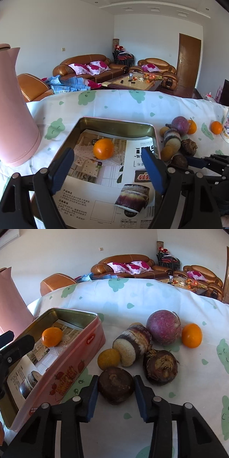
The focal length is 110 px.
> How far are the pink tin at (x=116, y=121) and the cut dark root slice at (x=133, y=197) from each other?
Approx. 14.3 centimeters.
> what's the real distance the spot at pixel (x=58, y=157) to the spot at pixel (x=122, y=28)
Approx. 485.6 centimeters.
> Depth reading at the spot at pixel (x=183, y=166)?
Approx. 14.4 centimeters.
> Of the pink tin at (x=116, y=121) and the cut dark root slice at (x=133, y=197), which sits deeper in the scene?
The pink tin.
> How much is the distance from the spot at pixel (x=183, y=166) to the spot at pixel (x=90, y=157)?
Approx. 17.3 centimeters.
